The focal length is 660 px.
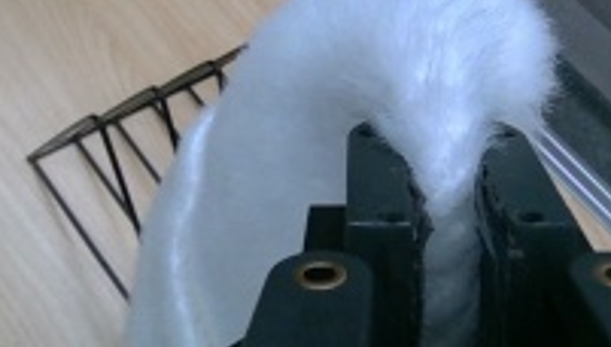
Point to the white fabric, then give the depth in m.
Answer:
(396, 68), 0.119 m

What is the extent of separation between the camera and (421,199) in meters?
0.09

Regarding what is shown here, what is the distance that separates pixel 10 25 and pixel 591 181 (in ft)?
3.84

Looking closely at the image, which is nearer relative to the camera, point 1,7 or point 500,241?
point 500,241

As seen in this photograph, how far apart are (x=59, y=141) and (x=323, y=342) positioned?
45.7cm

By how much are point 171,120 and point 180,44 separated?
0.242ft

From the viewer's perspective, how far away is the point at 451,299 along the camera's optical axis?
0.301 ft

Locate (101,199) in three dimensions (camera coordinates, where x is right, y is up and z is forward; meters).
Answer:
(-0.138, -0.017, 0.471)

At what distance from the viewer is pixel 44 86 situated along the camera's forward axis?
50.4cm

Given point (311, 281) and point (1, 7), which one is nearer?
point (311, 281)

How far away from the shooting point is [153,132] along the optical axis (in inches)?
19.83

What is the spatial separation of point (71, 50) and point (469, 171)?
0.48m

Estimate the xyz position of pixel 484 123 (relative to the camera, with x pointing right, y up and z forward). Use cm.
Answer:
(3.0, 0.9, 10.9)

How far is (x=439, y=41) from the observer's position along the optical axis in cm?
12.2

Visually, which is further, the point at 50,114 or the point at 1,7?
the point at 1,7

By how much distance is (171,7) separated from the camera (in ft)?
1.85

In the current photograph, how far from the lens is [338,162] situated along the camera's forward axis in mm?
136

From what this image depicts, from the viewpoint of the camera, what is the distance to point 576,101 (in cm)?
144.8
